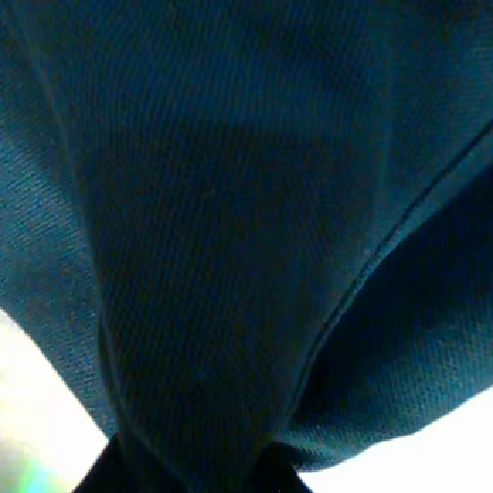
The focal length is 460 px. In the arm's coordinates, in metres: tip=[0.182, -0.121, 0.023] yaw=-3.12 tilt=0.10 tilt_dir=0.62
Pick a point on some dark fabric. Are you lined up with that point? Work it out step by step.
Dark fabric: at (282, 200)
Spot straight below the gripper: (186, 418)
Error right in the image: about 0.017 m
Error up in the image: about 0.041 m
Image right, in the arm's axes = (cos(yaw), sin(yaw)) = (cos(-3.12), sin(-3.12)) = (-1.000, -0.022)
Image up, in the arm's axes = (-sin(yaw), cos(yaw)) = (0.022, -1.000)
Move = error right * image right + error up * image up = 0.017 * (-1.000, -0.022) + 0.041 * (0.022, -1.000) = (-0.016, -0.041) m
New position = tip + move = (0.182, -0.121) + (-0.016, -0.041) = (0.166, -0.162) m
Length of the move = sqrt((-0.016)^2 + (-0.041)^2) = 0.044 m
Lined up (within 0.02 m)? 0.044 >= 0.02, so no
